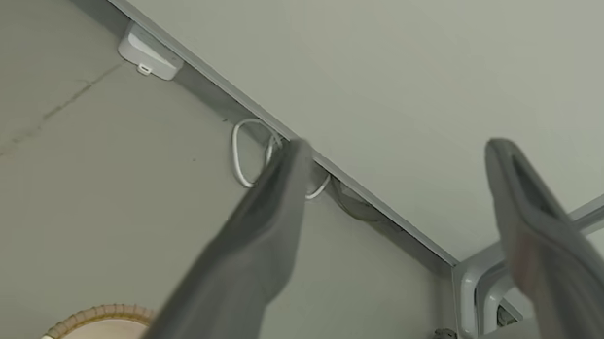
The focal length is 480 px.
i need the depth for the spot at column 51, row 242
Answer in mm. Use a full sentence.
Relative to the camera, the spot at column 51, row 242 sits at a depth of 606 millimetres.
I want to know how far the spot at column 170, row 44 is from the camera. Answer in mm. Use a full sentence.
Seen from the camera, the spot at column 170, row 44 lies at a depth of 791 millimetres.
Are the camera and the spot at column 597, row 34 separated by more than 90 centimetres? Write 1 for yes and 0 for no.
0
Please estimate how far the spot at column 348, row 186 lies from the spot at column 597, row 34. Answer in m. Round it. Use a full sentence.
Measured point to point, the spot at column 348, row 186 and the spot at column 597, row 34 are 0.50 metres apart.
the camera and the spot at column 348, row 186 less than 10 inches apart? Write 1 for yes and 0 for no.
0
